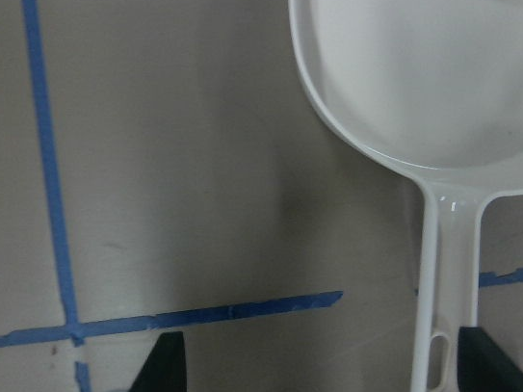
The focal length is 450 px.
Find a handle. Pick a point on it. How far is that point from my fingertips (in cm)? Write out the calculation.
Where the fingertips would meet: pixel (318, 340), depth ≈ 16.0 cm
Handle: pixel (453, 209), depth ≈ 25.2 cm
Ahead = object depth - fingertip depth = 25.2 - 16.0 = 9.2 cm
Right of the fingertips ≈ 8.3 cm
Down from the fingertips ≈ -4.1 cm
Straight-line distance = √(ahead² + right² + down²) = √(9.2² + 8.3² + (-4.1)²) = 13.1 cm
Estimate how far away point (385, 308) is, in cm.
31.6
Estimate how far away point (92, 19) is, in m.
0.30
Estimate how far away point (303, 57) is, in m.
0.31
